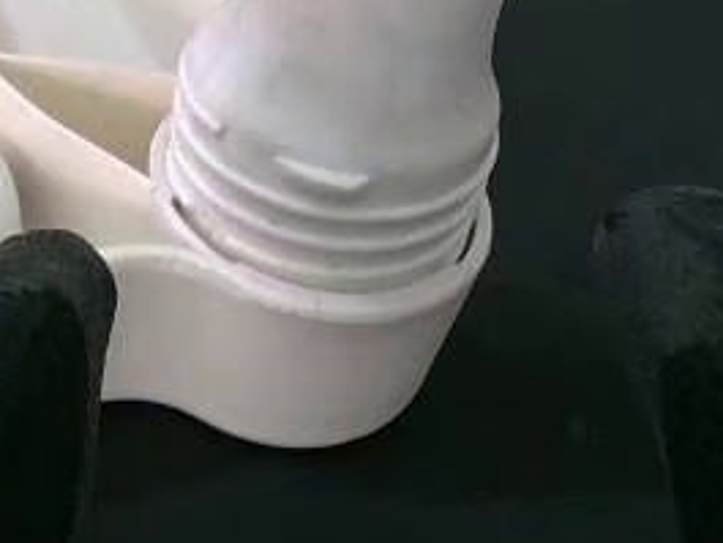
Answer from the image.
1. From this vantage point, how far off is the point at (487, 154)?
16.4 centimeters.
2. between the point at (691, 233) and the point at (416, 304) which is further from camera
The point at (416, 304).
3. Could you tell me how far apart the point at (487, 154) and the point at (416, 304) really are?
2.5 centimeters.
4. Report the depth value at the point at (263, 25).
14.4 centimeters.
